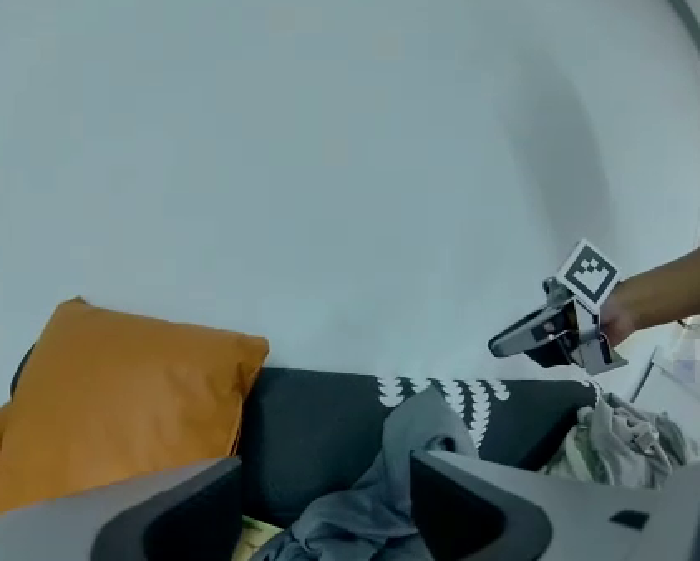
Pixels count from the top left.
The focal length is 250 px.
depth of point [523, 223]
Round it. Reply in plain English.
The camera sees point [523, 223] at a depth of 0.52 metres.

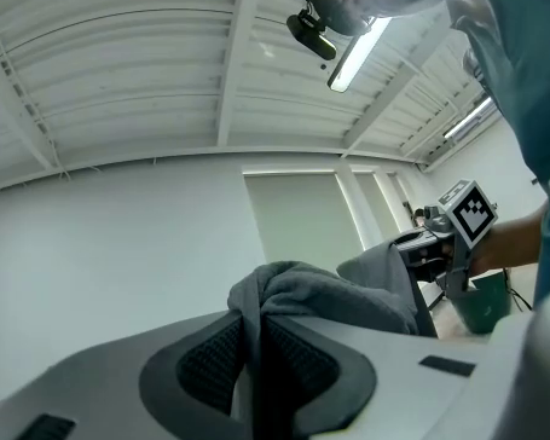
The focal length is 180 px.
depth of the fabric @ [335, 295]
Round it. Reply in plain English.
The camera sees the fabric @ [335, 295] at a depth of 0.11 metres.

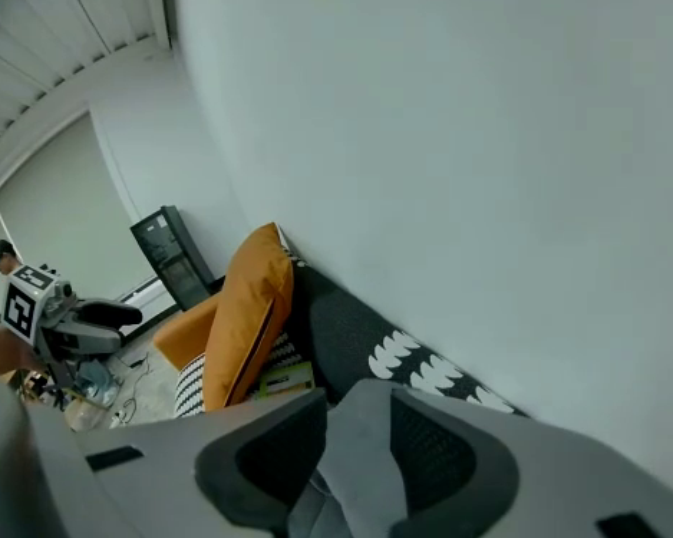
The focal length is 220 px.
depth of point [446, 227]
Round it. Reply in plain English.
The camera sees point [446, 227] at a depth of 0.21 metres.

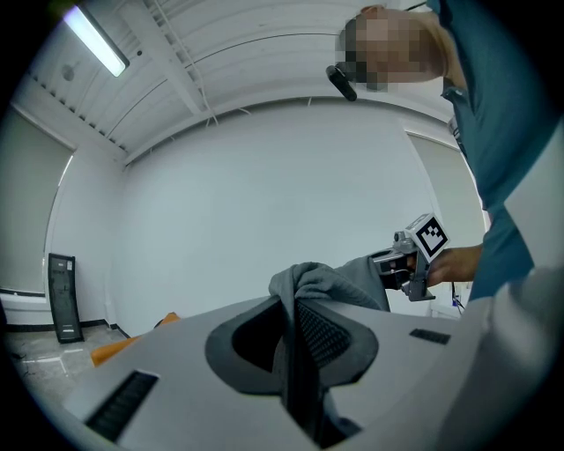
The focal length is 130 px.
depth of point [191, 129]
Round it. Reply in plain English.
The camera sees point [191, 129] at a depth of 1.28 metres.

